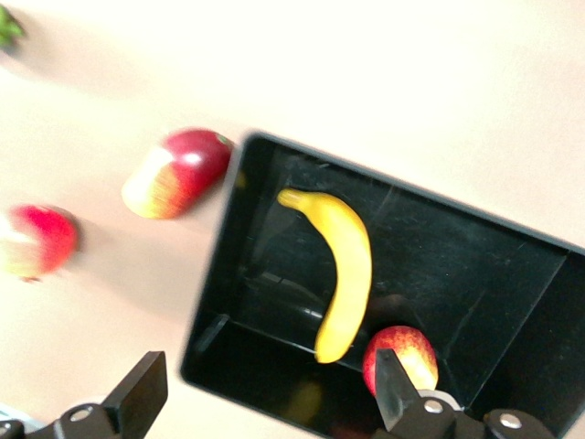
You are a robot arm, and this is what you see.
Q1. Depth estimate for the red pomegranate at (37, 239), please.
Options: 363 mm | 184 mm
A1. 363 mm

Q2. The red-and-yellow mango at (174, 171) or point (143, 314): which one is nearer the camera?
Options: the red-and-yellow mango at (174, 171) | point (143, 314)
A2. the red-and-yellow mango at (174, 171)

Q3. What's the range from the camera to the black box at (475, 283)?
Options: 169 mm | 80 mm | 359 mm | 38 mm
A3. 359 mm

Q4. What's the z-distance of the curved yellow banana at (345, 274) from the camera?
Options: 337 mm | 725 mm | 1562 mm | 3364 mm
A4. 337 mm

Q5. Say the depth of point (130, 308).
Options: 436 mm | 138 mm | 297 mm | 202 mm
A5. 436 mm

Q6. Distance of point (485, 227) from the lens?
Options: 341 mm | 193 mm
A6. 341 mm

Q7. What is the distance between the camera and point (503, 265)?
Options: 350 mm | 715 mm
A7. 350 mm

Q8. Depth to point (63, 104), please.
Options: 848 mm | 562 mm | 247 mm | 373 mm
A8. 373 mm

